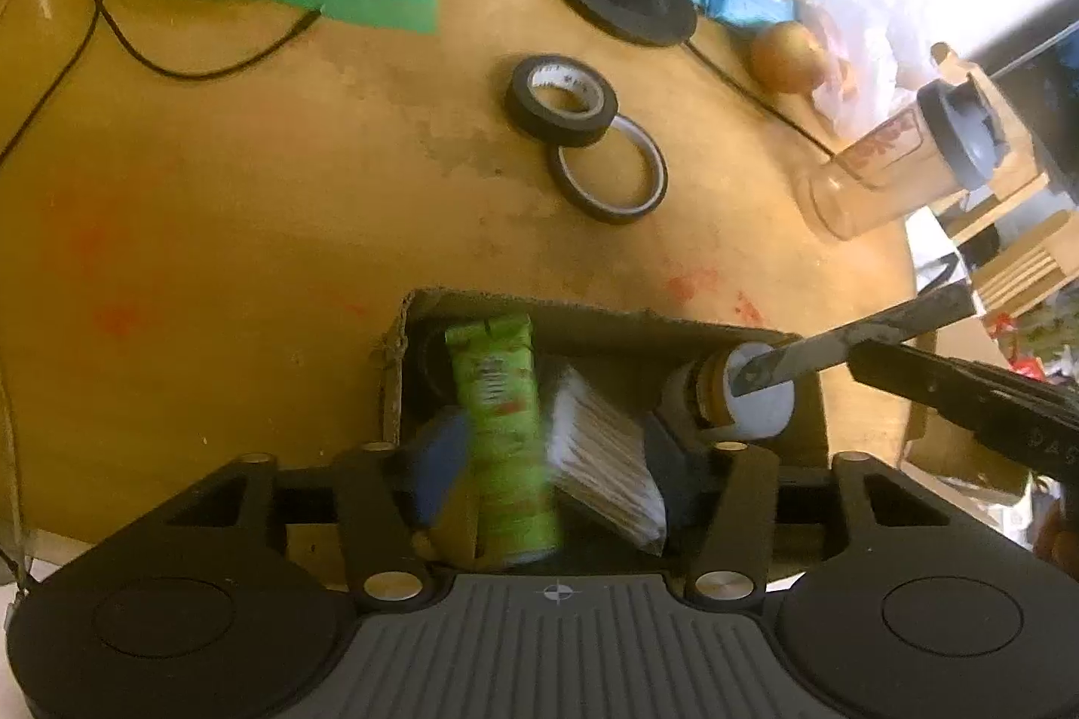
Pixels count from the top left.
Side to side, the width of the tape roll @ (563, 127) is about 70 mm.
The camera is separated from the shaker bottle @ (945, 144) by 333 mm.
Taking depth into account, the shaker bottle @ (945, 144) and the tape roll @ (563, 127) are 282 mm apart.
